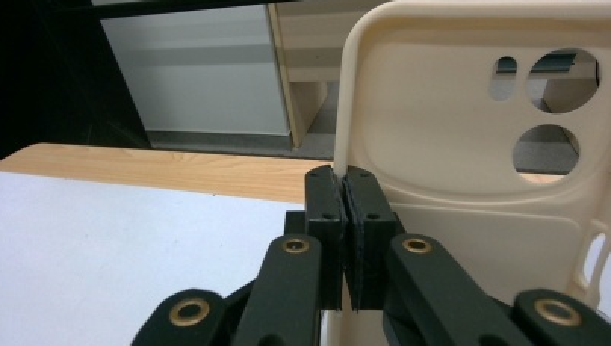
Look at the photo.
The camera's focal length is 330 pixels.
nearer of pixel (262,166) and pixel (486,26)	pixel (486,26)
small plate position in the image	can't see any small plate
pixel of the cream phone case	(474,144)
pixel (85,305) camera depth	23.2 cm
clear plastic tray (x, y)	not in view
